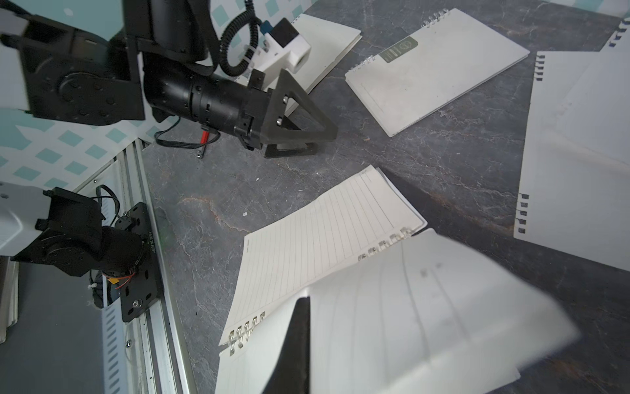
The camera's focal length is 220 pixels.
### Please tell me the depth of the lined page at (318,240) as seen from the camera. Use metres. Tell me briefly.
The z-distance from the camera to the lined page at (318,240) is 0.297 metres.

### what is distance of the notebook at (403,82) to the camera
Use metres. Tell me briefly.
The z-distance from the camera to the notebook at (403,82) is 0.361 metres.

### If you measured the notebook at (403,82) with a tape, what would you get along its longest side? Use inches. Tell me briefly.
The longest side of the notebook at (403,82) is approximately 9.1 inches.

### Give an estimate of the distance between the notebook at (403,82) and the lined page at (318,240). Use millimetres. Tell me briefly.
The notebook at (403,82) and the lined page at (318,240) sit about 275 millimetres from each other.

